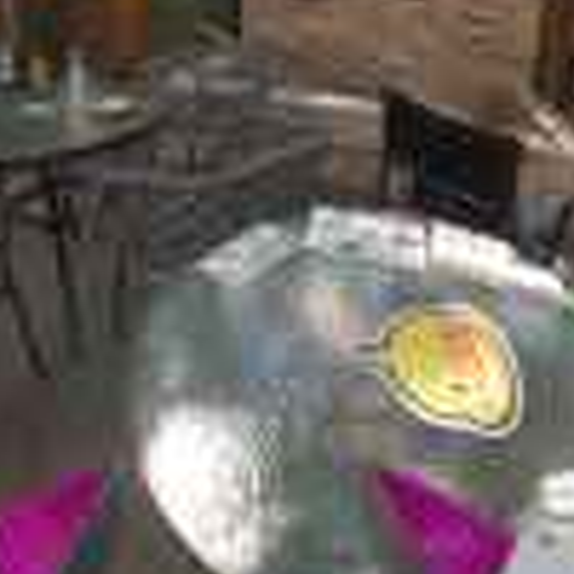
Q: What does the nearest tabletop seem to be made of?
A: Textured glass
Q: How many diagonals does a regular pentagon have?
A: A regular pentagon has five diagonals.
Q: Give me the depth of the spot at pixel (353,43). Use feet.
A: 12.9
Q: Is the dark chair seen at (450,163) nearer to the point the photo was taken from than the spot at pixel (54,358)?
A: Yes
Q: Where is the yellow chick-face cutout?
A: The yellow chick-face cutout is on the nearer round table.
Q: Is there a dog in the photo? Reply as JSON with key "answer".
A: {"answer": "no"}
